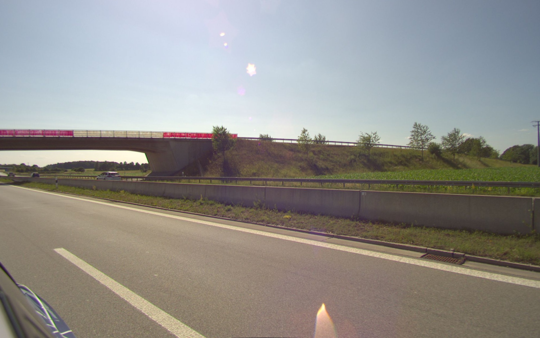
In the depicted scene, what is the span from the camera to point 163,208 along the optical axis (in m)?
11.9

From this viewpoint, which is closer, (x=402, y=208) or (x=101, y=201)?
(x=402, y=208)

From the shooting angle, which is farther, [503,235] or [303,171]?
[303,171]

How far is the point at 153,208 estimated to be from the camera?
40.4ft

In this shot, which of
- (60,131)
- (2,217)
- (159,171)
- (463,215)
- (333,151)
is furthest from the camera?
(333,151)

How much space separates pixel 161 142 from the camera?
50929mm

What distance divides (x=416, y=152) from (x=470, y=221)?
74.0m

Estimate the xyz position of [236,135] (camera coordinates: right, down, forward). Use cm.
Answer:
(-581, -622, 5480)

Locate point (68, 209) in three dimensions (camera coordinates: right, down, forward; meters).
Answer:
(-8.38, 1.70, 11.92)

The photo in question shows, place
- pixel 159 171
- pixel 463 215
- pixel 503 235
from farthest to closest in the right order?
pixel 159 171, pixel 463 215, pixel 503 235

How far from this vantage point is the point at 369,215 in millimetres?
7406

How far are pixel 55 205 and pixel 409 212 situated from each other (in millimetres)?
15114

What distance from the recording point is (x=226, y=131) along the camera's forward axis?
1829 inches

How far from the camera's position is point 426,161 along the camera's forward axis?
7248 cm

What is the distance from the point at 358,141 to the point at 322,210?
193 ft

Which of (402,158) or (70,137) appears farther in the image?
(402,158)

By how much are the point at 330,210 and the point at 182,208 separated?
625 centimetres

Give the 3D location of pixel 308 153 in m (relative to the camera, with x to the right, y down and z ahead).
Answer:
(8.80, -2.84, 58.35)

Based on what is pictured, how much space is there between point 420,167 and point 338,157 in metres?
23.2

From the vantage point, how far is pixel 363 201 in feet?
25.2

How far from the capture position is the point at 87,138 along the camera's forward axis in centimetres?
4601

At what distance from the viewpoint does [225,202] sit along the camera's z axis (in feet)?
36.6

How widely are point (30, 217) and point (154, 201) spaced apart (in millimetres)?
4298
